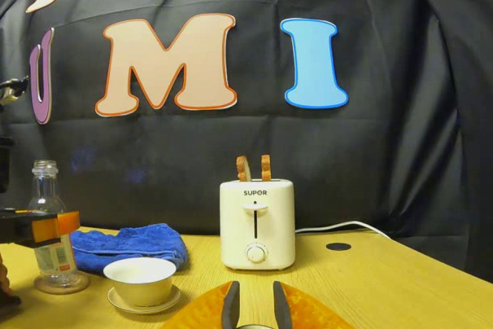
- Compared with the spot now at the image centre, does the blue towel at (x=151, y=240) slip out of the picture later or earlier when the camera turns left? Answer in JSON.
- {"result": "later"}
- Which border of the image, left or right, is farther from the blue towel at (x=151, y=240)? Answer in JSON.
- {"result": "right"}
